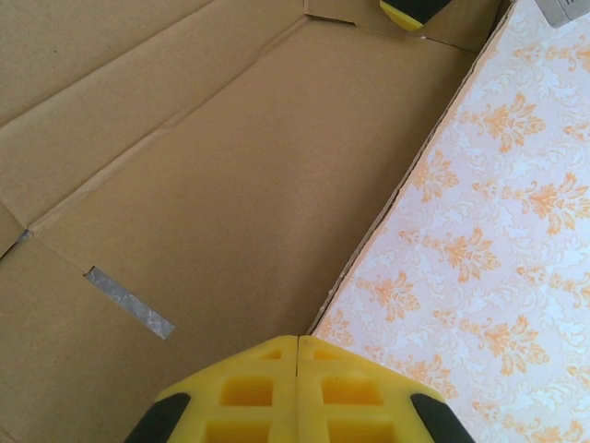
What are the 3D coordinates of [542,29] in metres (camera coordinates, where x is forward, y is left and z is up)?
(0.359, -0.245, 0.190)

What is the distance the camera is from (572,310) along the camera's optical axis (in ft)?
1.074

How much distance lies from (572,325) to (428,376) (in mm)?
147

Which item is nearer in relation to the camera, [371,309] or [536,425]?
[536,425]

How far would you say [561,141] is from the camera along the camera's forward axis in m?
0.342

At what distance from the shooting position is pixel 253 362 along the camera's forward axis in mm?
76

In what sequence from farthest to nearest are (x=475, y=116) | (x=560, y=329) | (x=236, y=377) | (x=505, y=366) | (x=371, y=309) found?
1. (x=371, y=309)
2. (x=475, y=116)
3. (x=505, y=366)
4. (x=560, y=329)
5. (x=236, y=377)

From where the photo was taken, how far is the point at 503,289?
1.177 ft

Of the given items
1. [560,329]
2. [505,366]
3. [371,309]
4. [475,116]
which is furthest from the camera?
[371,309]

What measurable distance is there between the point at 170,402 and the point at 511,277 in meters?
0.377

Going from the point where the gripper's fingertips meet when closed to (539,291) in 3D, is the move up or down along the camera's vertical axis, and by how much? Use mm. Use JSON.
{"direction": "down", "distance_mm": 34}

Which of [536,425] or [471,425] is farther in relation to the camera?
[471,425]

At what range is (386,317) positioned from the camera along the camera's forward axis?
0.422 meters

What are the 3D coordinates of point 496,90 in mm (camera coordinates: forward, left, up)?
(377, -209, 134)

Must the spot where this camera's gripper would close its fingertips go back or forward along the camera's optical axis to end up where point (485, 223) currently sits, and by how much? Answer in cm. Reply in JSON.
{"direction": "forward", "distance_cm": 28.0}

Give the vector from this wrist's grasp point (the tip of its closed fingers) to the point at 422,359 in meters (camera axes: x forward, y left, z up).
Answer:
(0.303, -0.137, -0.120)

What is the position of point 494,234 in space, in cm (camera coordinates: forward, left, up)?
(36.7, -20.1, -1.7)

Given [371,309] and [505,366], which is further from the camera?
[371,309]

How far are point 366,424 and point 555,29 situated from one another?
0.438 meters

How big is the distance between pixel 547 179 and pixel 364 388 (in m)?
0.365

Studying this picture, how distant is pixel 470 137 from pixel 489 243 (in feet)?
0.379

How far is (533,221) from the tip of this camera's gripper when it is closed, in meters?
0.346

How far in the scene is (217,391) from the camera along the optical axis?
66 mm

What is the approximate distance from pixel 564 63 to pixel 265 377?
42.3 cm

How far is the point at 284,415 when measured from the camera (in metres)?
0.058

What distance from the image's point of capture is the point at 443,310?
1.274 feet

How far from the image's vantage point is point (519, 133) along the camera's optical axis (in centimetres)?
36.2
